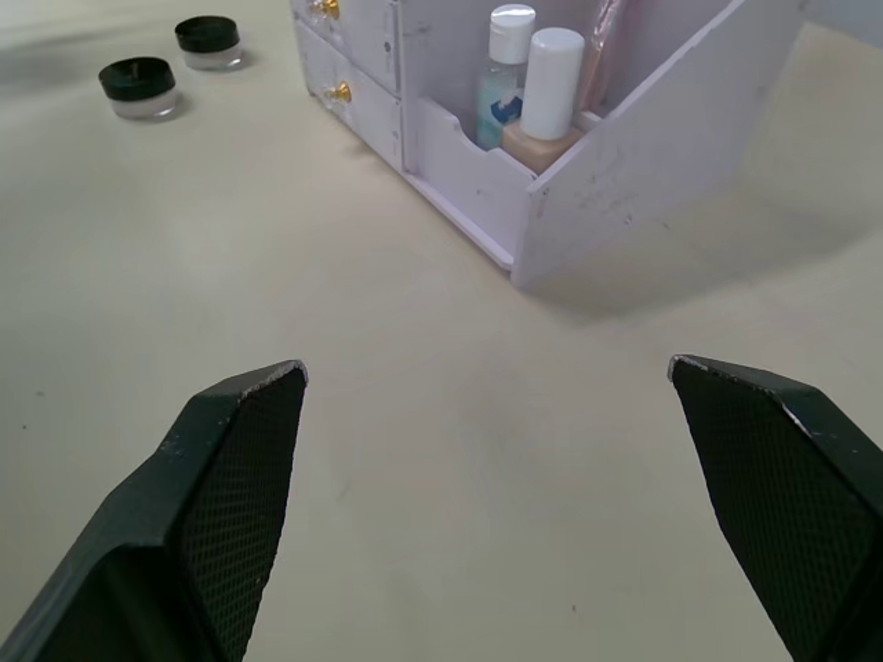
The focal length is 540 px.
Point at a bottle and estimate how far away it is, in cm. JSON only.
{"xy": [544, 134], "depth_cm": 26.0}
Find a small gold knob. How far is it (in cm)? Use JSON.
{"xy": [341, 93], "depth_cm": 37.0}
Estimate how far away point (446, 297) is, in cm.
29.6
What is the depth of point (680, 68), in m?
0.253
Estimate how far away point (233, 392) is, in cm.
7.5
